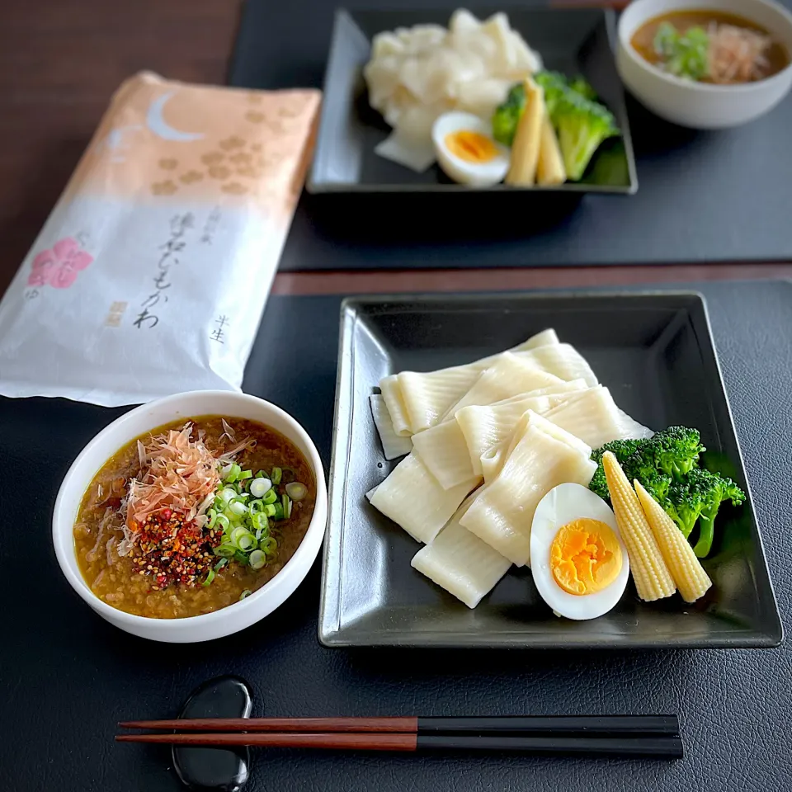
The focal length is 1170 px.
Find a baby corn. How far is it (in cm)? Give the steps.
Pixel: (637, 535)
Edges: (605, 451), (660, 598)
Span in the image = √((660 - 605)² + (598 - 451)²) = 157 px
Actual span ≈ 6.5 cm
Depth = focal length · actual span / span in the image = 1170 · 6.5 / 157 = 48.4 cm
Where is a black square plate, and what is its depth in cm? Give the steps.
Pixel: (514, 612)
Edges: (332, 477), (742, 473)
Span in the image = √((742 - 332)² + (477 - 473)²) = 410 px
Actual span ≈ 18.5 cm
Depth = focal length · actual span / span in the image = 1170 · 18.5 / 410 = 52.8 cm
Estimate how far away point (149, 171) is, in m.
0.67
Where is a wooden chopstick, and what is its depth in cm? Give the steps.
Pixel: (437, 744)
Edges: (120, 736), (681, 748)
Span in the image = √((681 - 120)² + (748 - 736)²) = 561 px
Actual span ≈ 22.4 cm
Depth = focal length · actual span / span in the image = 1170 · 22.4 / 561 = 46.7 cm
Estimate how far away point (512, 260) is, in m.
0.65
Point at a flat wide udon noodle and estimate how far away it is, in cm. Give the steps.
Pixel: (439, 388)
Edges: (389, 412), (554, 332)
Span in the image = √((554 - 389)² + (412 - 332)²) = 183 px
Actual span ≈ 8.7 cm
Depth = focal length · actual span / span in the image = 1170 · 8.7 / 183 = 55.6 cm
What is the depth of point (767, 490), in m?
0.54
